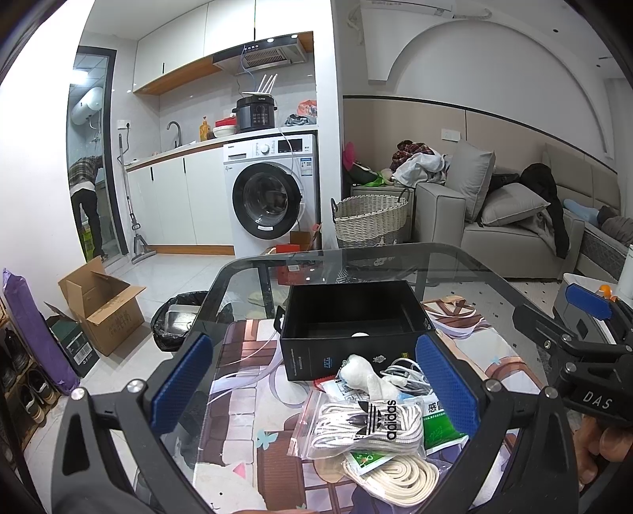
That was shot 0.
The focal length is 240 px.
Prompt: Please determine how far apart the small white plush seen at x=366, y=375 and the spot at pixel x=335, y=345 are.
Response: about 0.05 metres

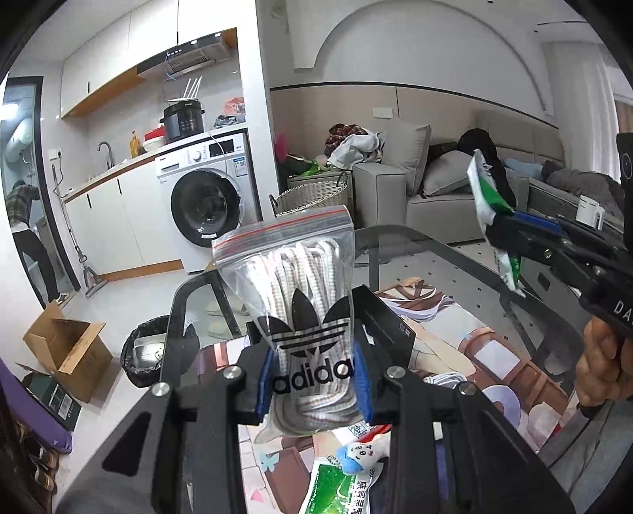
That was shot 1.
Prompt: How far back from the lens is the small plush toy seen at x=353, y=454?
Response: about 0.17 metres

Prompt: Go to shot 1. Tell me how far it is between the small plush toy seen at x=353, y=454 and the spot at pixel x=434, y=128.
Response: about 2.33 metres

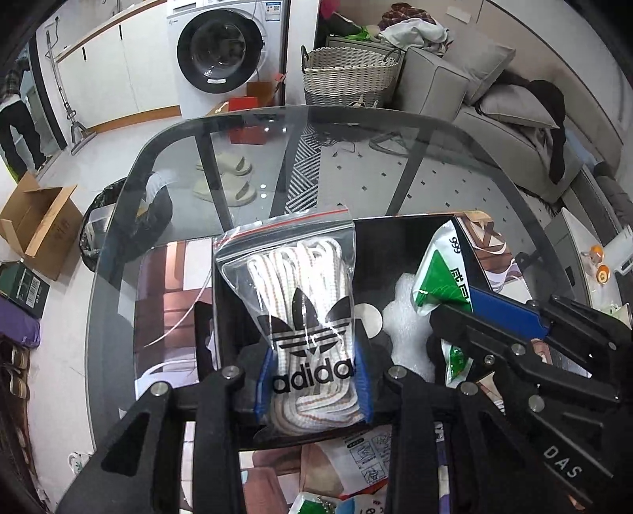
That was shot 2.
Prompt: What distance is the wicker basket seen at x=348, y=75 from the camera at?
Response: about 0.74 metres

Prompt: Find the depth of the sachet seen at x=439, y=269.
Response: about 0.11 metres

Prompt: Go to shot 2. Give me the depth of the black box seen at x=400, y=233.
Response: about 0.17 metres

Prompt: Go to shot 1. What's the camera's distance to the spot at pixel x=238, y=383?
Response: about 0.07 metres

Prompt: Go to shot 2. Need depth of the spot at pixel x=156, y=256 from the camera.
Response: about 0.20 metres

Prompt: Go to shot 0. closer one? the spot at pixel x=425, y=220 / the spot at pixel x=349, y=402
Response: the spot at pixel x=349, y=402

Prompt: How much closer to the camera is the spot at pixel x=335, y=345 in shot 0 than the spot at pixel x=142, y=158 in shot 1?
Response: 0.94 metres

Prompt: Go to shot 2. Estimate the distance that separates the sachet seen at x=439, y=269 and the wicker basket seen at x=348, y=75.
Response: about 0.98 metres

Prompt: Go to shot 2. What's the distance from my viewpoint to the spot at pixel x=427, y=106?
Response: about 0.84 metres

